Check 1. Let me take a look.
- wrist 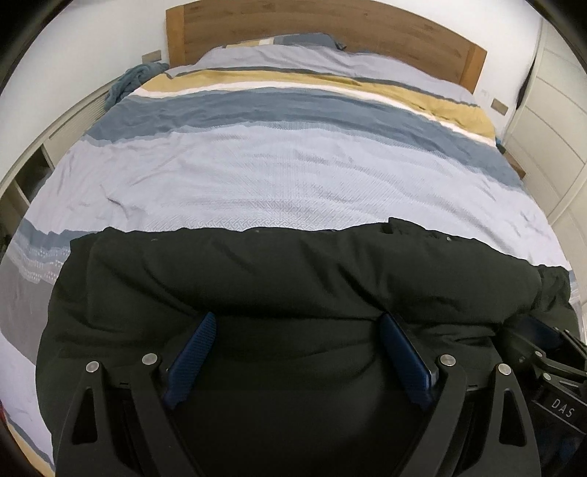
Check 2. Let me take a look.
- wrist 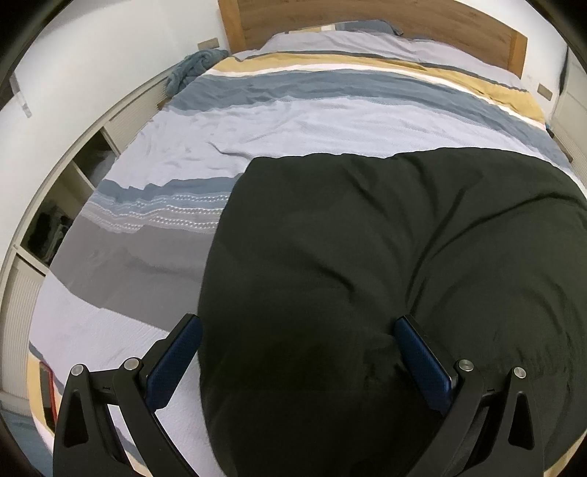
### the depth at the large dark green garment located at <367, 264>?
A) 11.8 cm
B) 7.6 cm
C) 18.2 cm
A)

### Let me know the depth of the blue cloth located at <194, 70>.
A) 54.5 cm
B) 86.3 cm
B)

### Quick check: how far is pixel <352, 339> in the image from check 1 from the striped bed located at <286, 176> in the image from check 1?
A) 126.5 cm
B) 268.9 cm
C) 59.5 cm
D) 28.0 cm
D)

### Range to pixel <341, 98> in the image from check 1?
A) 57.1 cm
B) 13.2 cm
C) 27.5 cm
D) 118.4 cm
A)

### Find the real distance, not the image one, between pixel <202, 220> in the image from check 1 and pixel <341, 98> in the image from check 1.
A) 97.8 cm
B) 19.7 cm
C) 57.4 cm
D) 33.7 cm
C)

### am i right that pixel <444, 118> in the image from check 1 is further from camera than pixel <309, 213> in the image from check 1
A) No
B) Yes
B)

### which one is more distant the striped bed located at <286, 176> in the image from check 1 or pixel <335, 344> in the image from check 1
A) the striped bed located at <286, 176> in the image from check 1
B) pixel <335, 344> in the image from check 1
A)

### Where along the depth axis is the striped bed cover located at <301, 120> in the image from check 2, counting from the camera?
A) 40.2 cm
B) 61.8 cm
A)

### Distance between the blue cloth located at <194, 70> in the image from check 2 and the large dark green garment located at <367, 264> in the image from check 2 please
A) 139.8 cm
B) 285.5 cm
A)

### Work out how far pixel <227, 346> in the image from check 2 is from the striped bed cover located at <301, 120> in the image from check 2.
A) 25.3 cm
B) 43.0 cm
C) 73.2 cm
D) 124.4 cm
B)

